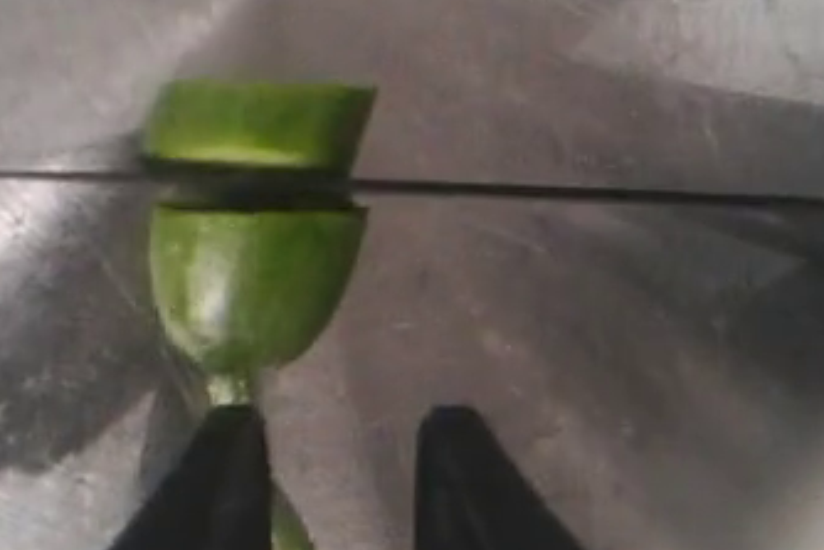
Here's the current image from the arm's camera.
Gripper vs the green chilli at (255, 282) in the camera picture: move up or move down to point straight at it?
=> Up.
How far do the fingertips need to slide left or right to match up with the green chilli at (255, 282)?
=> 0.9 centimetres left.
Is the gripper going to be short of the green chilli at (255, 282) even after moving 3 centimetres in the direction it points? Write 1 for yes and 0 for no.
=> 0
